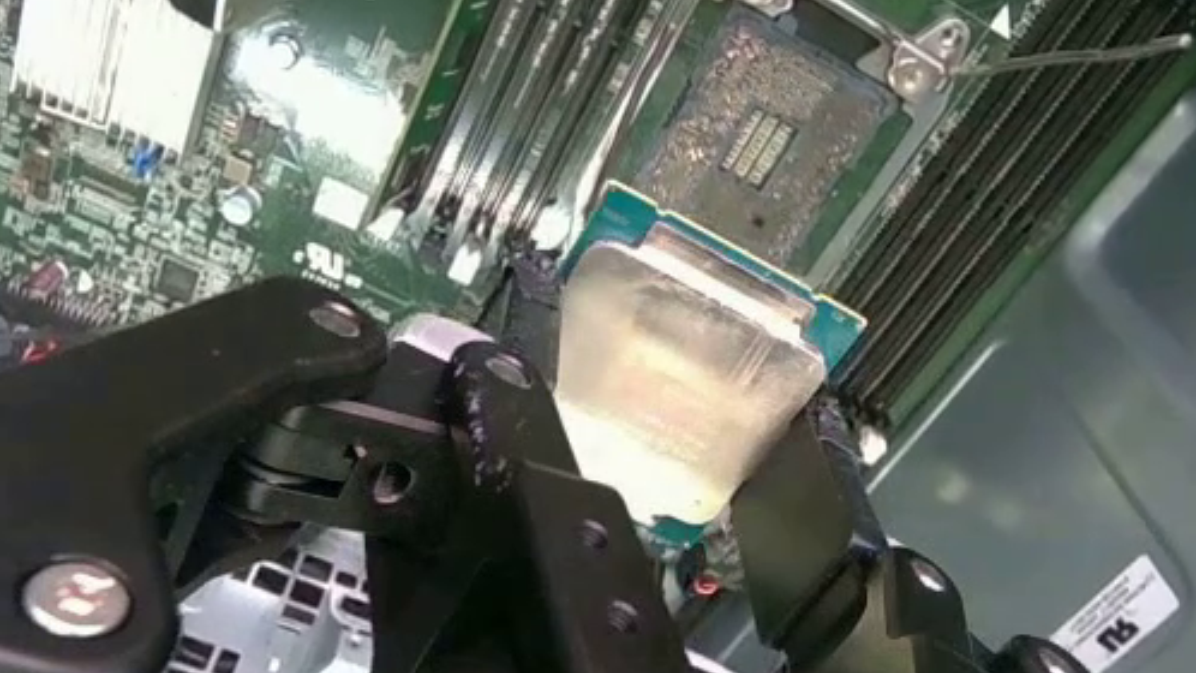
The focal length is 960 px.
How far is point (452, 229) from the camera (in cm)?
26.2
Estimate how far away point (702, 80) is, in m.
0.24
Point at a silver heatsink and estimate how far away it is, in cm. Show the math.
Pixel: (109, 58)
Edges: (21, 11), (213, 67)
Size in the image = sqrt((213 - 21)^2 + (67 - 11)^2) = 200 px
Real size: about 4.7 cm
Distance from the camera = focal length * real size / size in the image = 960 * 4.7 / 200 = 22.6 cm
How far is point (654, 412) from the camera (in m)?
0.15
